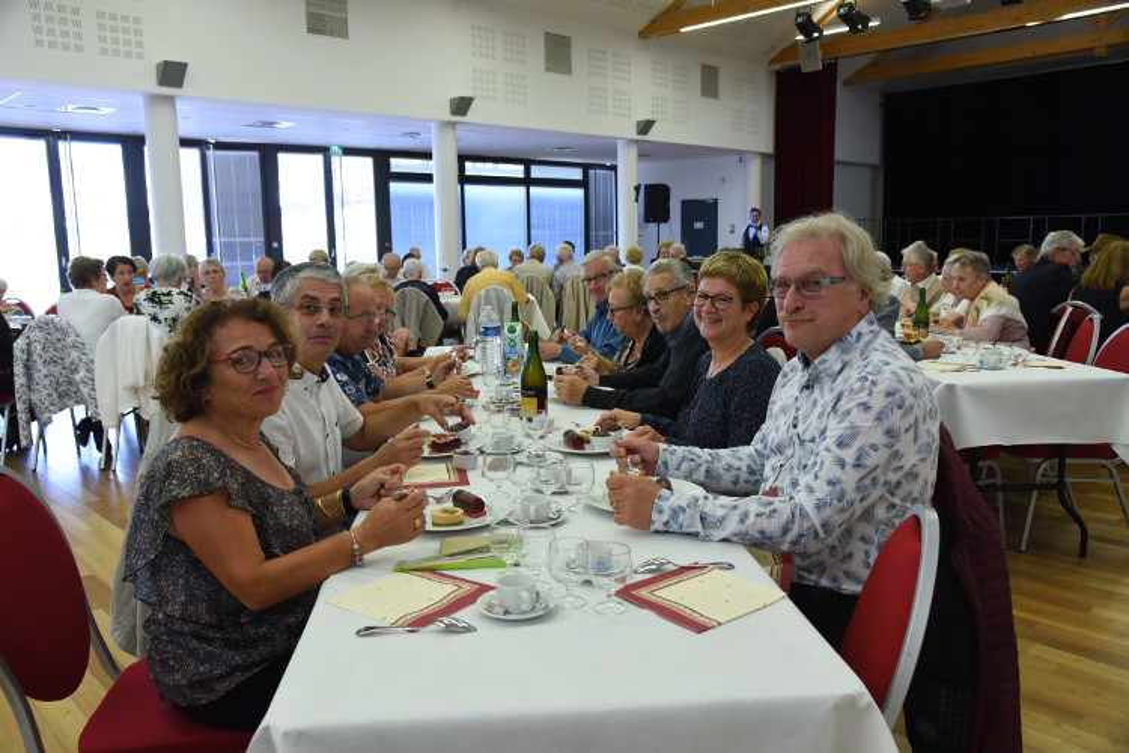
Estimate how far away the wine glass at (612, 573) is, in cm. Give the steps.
Endpoints: (609, 541), (608, 615)
True span ≈ 13.5 cm
Span in pixels = sqrt((609 - 608)^2 + (615 - 541)^2) = 74 px
Focal length ≈ 790 px
Distance from the camera = focal length * true span / span in pixels = 790 * 13.5 / 74 = 144.1 cm
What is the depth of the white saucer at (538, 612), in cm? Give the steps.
Endpoints: (476, 605), (553, 608)
True span ≈ 13.3 cm
Span in pixels = sqrt((553 - 476)^2 + (608 - 605)^2) = 77 px
Distance from the camera = focal length * true span / span in pixels = 790 * 13.3 / 77 = 136.5 cm
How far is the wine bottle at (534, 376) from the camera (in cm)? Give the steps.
Endpoints: (536, 330), (536, 411)
True span ≈ 32.8 cm
Span in pixels = 411 - 330 = 81 px
Distance from the camera = focal length * true span / span in pixels = 790 * 32.8 / 81 = 319.9 cm
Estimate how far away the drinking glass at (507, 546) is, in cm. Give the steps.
Endpoints: (507, 520), (507, 567)
True span ≈ 9.3 cm
Span in pixels = 567 - 520 = 47 px
Distance from the camera = focal length * true span / span in pixels = 790 * 9.3 / 47 = 156.3 cm
